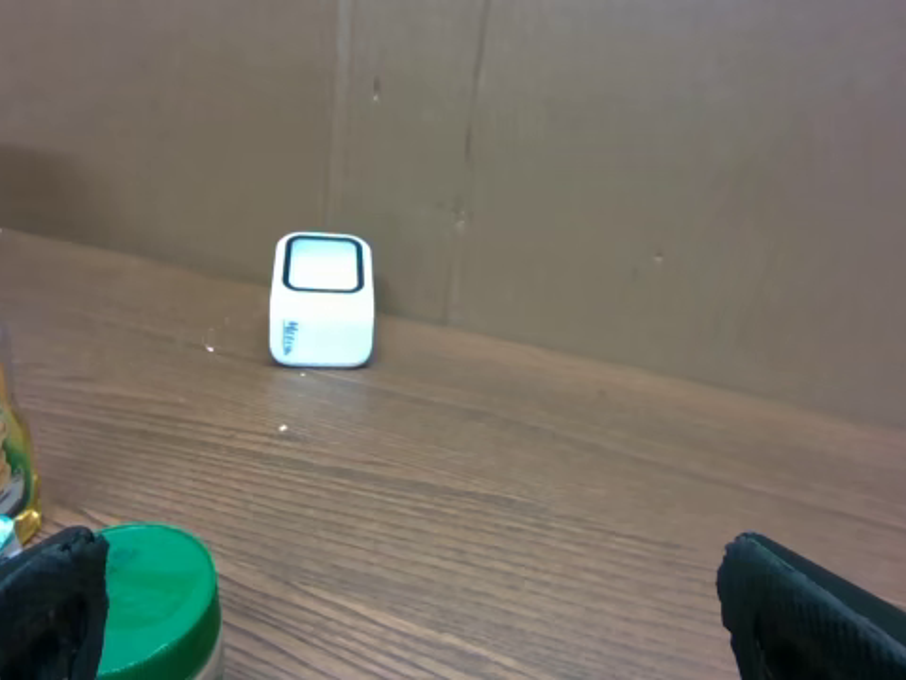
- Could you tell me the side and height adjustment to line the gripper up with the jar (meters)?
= left by 0.092; down by 0.092
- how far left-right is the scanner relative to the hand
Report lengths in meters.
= left by 0.093
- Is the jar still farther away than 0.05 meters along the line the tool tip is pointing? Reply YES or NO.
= YES
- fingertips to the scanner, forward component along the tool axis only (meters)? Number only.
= 0.422
